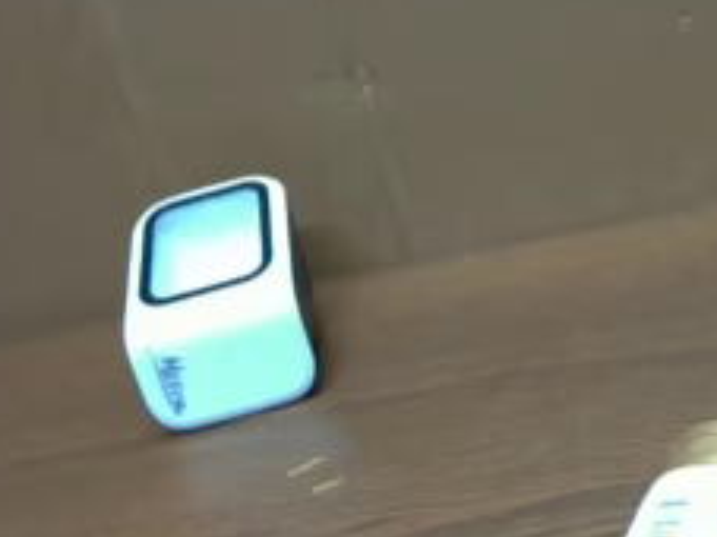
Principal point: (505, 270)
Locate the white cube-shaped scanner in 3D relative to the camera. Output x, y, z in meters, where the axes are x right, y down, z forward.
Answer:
(-0.146, 0.024, 0.516)
